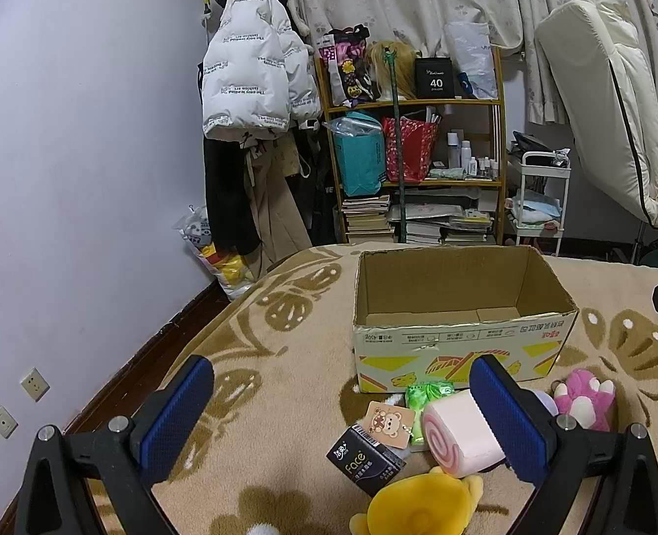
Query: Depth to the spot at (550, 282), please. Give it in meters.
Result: Depth: 0.301 m.
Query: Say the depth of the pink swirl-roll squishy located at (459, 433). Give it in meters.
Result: 0.198 m, roughly.
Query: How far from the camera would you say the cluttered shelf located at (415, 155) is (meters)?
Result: 1.072 m.
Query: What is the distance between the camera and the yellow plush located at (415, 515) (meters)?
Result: Looks like 0.170 m.
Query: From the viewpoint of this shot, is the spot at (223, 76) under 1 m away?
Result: yes
